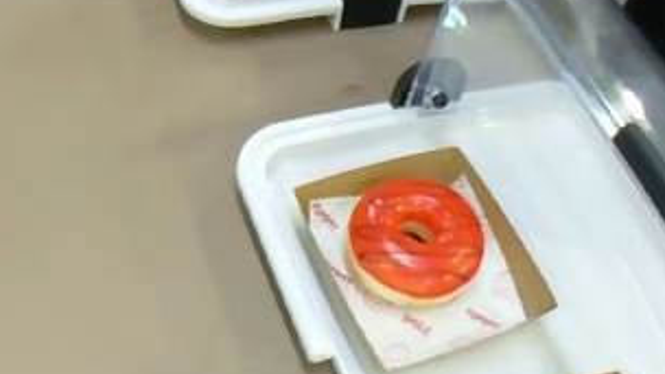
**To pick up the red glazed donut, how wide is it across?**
Approximately 0.09 m

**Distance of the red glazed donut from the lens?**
Approximately 0.51 m

